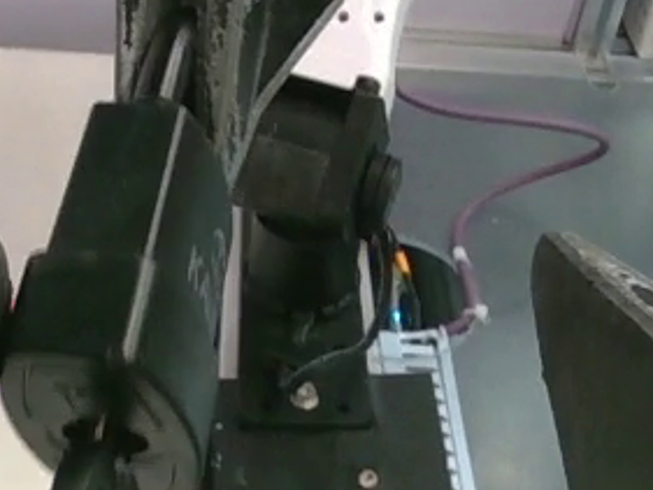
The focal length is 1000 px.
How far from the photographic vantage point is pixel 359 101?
481 millimetres

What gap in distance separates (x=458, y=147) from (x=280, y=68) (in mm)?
518

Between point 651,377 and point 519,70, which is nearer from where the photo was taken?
point 651,377

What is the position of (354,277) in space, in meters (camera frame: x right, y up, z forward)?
(0.015, -0.017, 0.568)

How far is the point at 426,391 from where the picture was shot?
0.551 meters

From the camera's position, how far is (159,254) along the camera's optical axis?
143 mm

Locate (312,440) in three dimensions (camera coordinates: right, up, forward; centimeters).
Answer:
(-0.8, -9.7, 52.0)

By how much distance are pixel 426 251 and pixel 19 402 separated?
1.634ft

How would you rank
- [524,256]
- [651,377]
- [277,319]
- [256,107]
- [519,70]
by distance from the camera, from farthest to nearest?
[519,70]
[524,256]
[277,319]
[256,107]
[651,377]

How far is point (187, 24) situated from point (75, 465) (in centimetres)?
8.3

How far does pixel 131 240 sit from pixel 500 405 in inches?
17.15

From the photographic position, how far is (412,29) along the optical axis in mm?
821

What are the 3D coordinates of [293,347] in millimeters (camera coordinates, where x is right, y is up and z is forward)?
(-18, -54, 553)

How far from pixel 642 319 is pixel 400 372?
1.488 feet

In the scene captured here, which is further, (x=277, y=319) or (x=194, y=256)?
(x=277, y=319)

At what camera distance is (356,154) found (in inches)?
18.80

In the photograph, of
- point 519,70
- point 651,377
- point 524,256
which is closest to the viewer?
point 651,377

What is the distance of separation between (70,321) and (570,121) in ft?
2.189

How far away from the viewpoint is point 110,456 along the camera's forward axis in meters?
0.145

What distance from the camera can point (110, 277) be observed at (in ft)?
0.457

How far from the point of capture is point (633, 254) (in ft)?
2.141

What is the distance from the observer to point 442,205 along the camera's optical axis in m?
0.672
